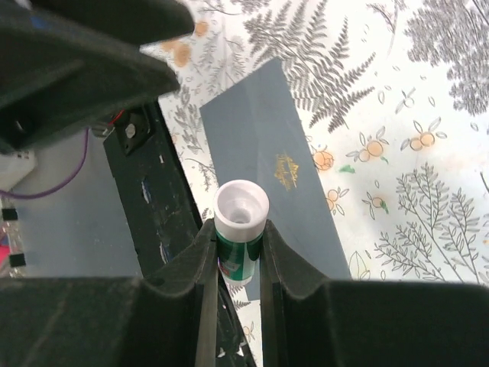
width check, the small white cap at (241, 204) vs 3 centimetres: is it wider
No
